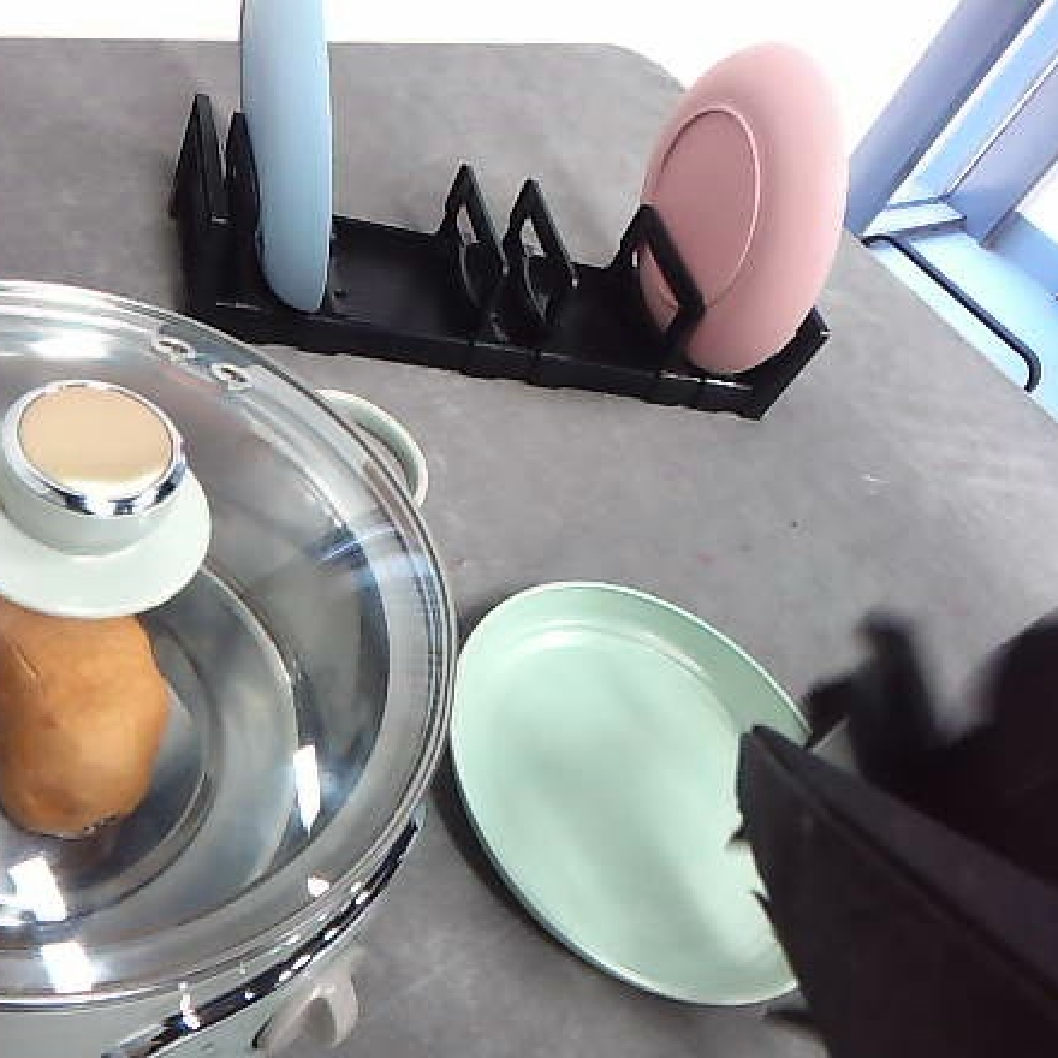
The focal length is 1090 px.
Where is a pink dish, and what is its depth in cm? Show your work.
Position in the image: (749, 198)
Edges: (715, 66), (788, 338)
Size in pixels = √((788 - 715)² + (338 - 66)²) = 282 px
Real size ≈ 17.3 cm
Depth = focal length · real size / size in pixels = 1090 · 17.3 / 282 = 66.9 cm
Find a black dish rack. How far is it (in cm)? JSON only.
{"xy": [544, 321], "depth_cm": 68.3}
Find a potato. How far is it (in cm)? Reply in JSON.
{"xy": [66, 720], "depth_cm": 33.3}
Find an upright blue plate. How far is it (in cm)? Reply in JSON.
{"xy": [284, 119], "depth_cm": 51.3}
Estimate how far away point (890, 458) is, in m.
0.793
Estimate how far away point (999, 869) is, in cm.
9.2
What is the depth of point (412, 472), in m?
0.431
